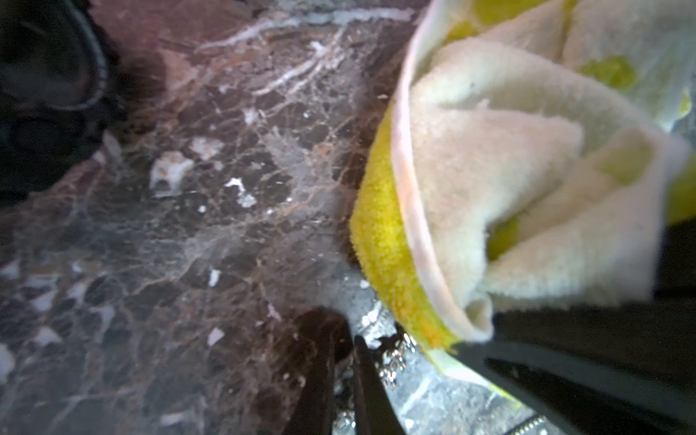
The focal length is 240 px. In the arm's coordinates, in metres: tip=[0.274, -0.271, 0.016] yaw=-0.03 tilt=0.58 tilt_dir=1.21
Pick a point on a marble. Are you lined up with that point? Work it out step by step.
Marble: pixel (170, 260)
Going straight down, the gripper lands at: (340, 343)
Gap right in the image ≈ -0.063 m
Gap up in the image ≈ 0.033 m
Image right, in the arm's axes = (cos(yaw), sin(yaw)) = (cos(-0.03), sin(-0.03)) = (1.000, -0.030)
Image up, in the arm's axes = (-sin(yaw), cos(yaw)) = (0.030, 1.000)
Move = gap right * image right + gap up * image up = -0.063 * (1.000, -0.030) + 0.033 * (0.030, 1.000) = (-0.062, 0.035) m
Goal = tip + move = (0.274, -0.271) + (-0.062, 0.035) = (0.212, -0.236) m
Length of the move = sqrt((-0.062)^2 + 0.035^2) = 0.071 m
Lined up (within 0.02 m)? 0.071 >= 0.02, so no
